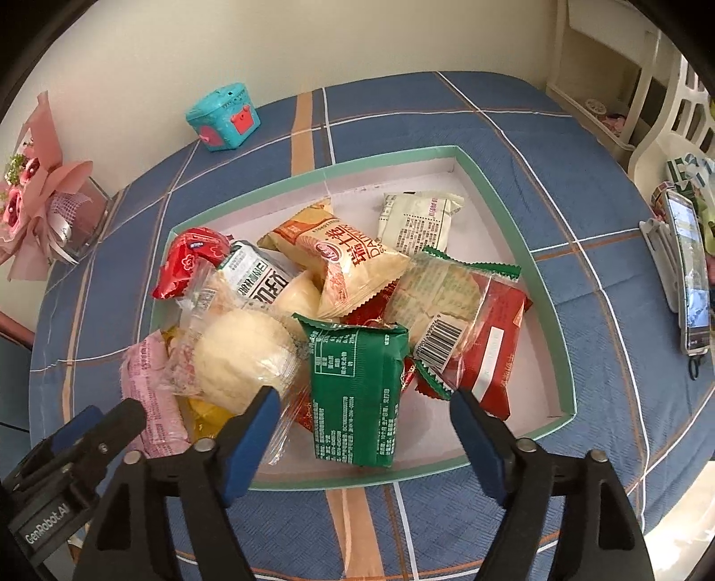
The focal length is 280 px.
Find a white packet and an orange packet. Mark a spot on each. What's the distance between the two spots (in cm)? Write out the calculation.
White packet: pixel (420, 219), depth ~ 18.5 cm
Orange packet: pixel (349, 259), depth ~ 15.2 cm
Gap in the image plane ~ 6.1 cm
Depth gap = 18.5 - 15.2 = 3.3 cm
Total distance = sqrt(gap in the image plane**2 + depth gap**2) = sqrt(6.1**2 + 3.3**2) = 6.9 cm
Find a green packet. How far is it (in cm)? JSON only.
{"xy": [357, 389], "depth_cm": 12.0}
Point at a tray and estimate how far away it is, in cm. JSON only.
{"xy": [500, 212], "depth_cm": 17.5}
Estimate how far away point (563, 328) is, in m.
0.161
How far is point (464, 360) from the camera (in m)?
0.140
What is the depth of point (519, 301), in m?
0.148
